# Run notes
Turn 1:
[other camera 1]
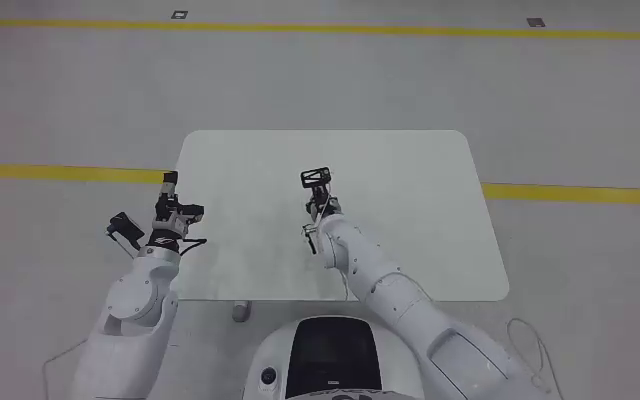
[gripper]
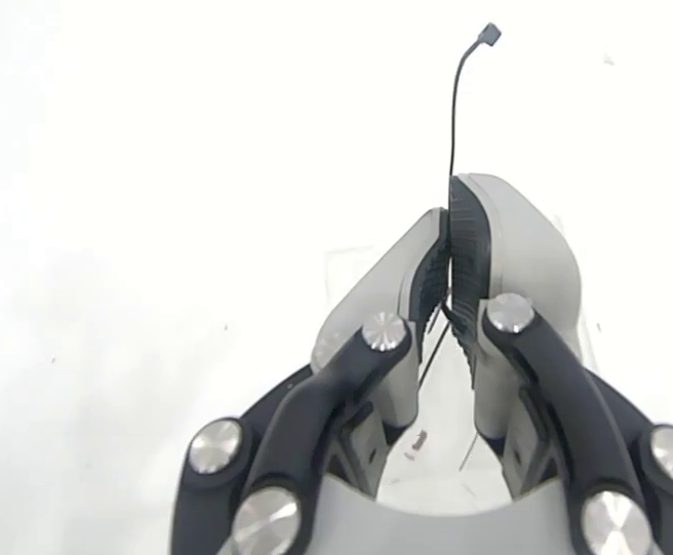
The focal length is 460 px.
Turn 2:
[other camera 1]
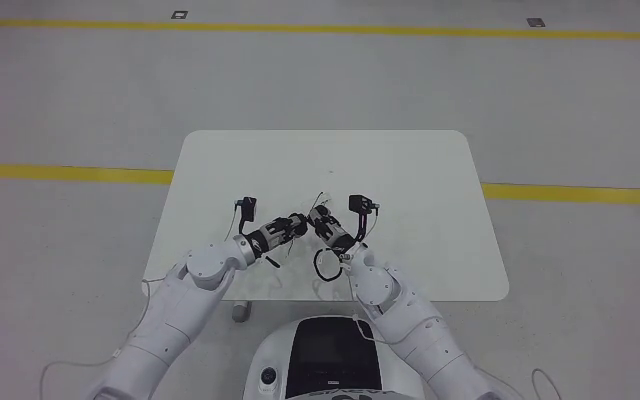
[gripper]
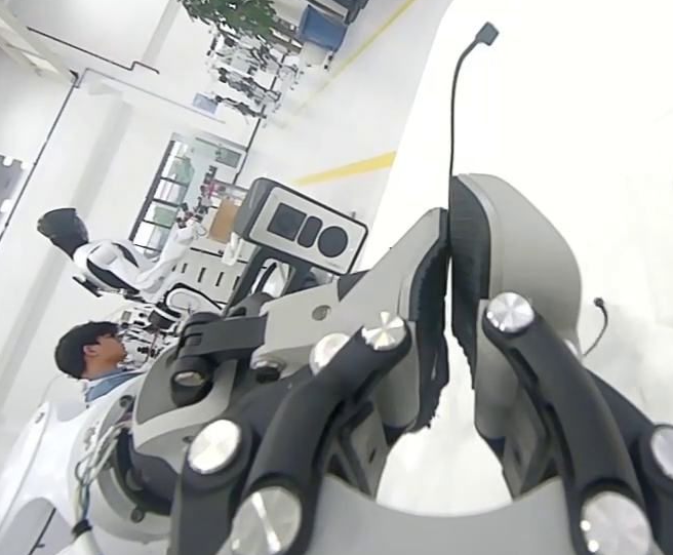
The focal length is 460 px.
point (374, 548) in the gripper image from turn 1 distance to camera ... 6.3 centimeters
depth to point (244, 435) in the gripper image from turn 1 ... 8.0 centimeters
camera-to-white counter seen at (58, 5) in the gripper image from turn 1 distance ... 30.4 centimeters
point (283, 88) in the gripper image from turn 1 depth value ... 25.0 centimeters
